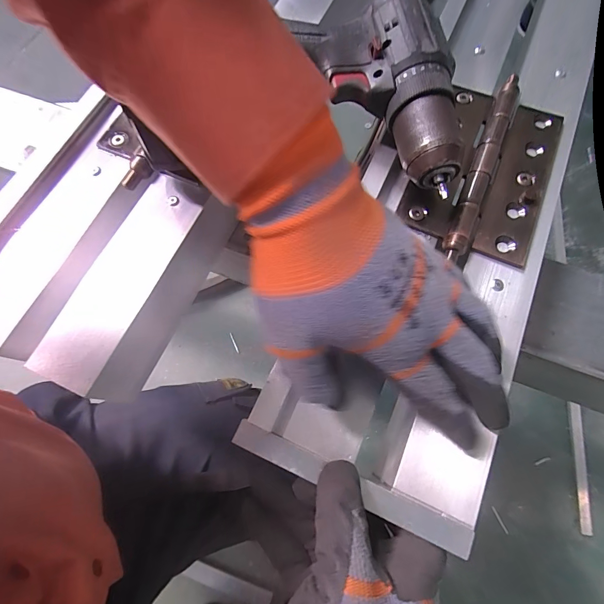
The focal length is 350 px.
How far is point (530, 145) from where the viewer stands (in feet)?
0.931

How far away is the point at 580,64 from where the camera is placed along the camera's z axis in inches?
12.51

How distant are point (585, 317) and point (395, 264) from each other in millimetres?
258

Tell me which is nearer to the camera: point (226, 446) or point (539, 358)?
point (539, 358)

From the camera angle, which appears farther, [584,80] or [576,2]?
[576,2]

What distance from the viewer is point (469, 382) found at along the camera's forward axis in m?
0.185

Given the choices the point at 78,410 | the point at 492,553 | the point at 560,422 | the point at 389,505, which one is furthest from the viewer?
the point at 560,422

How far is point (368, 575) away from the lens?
6.14 inches

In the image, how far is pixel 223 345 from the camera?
812mm

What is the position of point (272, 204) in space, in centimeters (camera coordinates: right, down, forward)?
(-1.2, -4.1, 14.6)

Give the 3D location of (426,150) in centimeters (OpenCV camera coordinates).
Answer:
(8.2, -10.0, 22.9)

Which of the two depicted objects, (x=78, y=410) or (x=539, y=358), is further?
(x=78, y=410)

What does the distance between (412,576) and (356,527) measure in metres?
0.035

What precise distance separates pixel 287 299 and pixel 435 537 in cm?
16.0

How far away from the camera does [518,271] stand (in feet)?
0.825

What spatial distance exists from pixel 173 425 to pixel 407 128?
39.5cm

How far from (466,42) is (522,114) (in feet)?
0.321

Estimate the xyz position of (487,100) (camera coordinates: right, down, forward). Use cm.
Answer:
(16.1, -17.5, 30.3)

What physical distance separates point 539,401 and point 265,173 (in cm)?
87.9

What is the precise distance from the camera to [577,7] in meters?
0.348

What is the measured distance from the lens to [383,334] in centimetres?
15.8

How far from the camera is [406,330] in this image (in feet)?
0.533

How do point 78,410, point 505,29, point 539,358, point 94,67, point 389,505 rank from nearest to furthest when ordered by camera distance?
point 94,67, point 389,505, point 539,358, point 505,29, point 78,410
